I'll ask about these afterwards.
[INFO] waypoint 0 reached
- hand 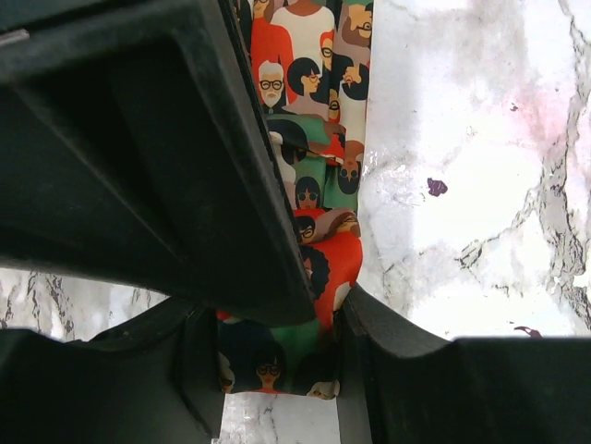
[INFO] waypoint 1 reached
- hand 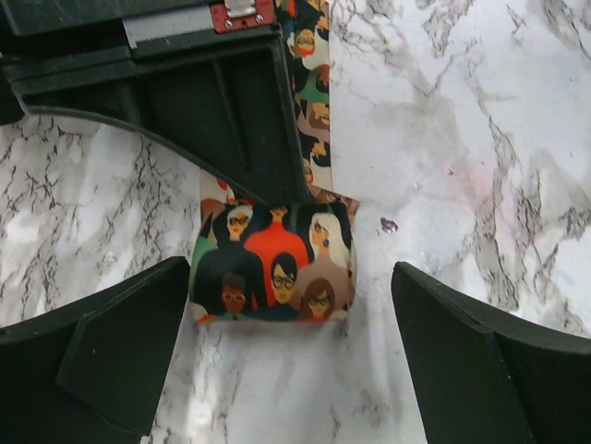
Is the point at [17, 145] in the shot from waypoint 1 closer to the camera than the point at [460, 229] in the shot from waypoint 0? no
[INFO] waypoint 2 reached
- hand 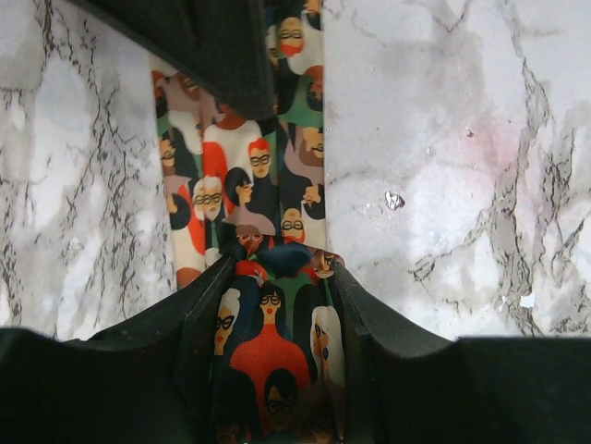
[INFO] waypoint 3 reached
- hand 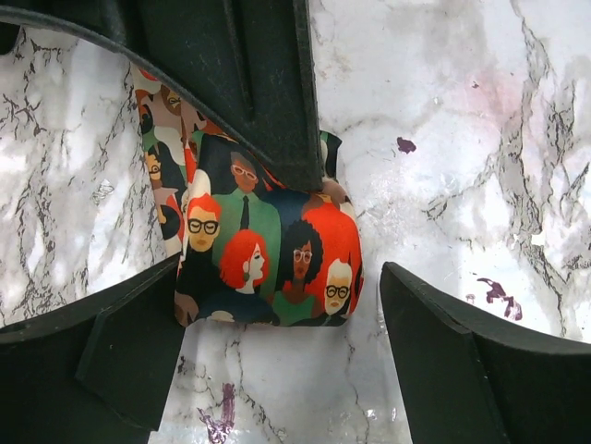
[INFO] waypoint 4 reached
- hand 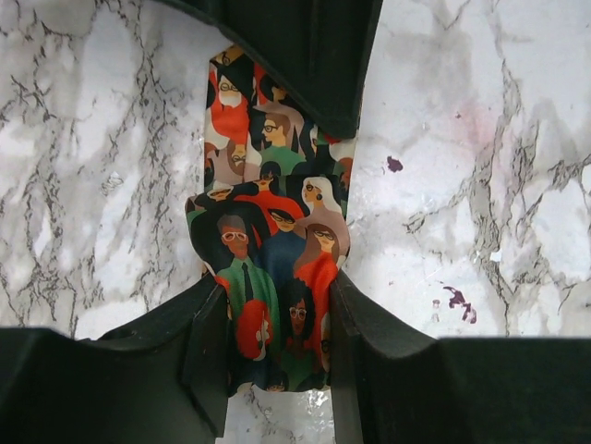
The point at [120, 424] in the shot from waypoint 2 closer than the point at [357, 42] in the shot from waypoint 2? yes
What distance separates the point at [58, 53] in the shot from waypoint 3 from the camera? 0.171 m
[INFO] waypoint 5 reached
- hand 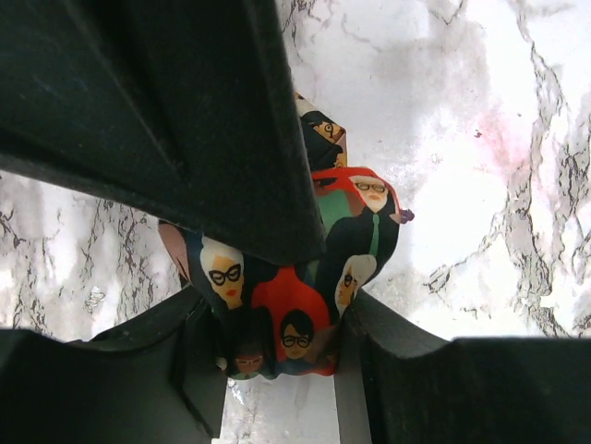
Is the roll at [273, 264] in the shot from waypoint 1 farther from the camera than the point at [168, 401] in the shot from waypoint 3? no
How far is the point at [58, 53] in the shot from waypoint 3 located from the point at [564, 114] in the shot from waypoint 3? 0.251 m
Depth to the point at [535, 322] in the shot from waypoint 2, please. 0.163 m
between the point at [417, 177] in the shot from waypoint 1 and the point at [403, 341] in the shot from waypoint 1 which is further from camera the point at [417, 177] in the shot from waypoint 1
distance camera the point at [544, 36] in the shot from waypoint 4 0.218 m
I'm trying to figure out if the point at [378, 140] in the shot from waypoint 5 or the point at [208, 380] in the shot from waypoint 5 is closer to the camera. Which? the point at [208, 380] in the shot from waypoint 5
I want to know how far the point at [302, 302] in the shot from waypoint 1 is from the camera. 0.132 m
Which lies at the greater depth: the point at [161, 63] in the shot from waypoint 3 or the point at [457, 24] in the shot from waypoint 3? the point at [457, 24] in the shot from waypoint 3
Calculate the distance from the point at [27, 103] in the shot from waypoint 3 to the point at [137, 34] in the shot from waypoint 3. 0.089 m
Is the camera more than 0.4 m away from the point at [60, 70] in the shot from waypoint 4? no
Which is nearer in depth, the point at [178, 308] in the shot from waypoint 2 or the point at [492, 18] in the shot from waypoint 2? the point at [178, 308] in the shot from waypoint 2
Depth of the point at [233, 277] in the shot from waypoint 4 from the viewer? 0.114 m
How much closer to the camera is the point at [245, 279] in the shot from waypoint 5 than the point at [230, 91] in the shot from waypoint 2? 0.038 m
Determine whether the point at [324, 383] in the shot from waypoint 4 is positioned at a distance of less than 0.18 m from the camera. yes
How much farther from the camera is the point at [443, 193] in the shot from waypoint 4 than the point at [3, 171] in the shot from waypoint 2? 0.043 m
